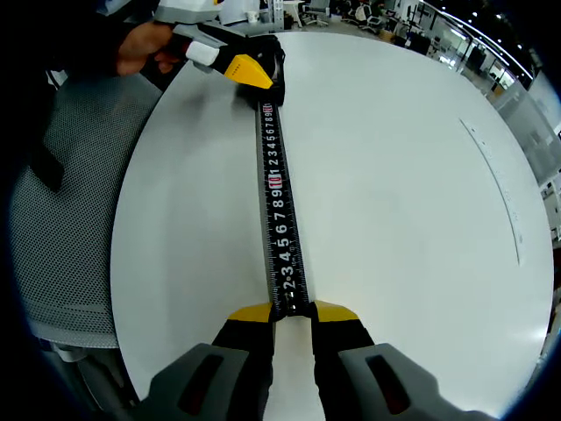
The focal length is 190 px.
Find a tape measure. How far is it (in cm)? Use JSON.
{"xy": [283, 250], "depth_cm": 12.5}
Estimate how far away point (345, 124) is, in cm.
18.8
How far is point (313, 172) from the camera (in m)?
0.17
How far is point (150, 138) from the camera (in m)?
0.20
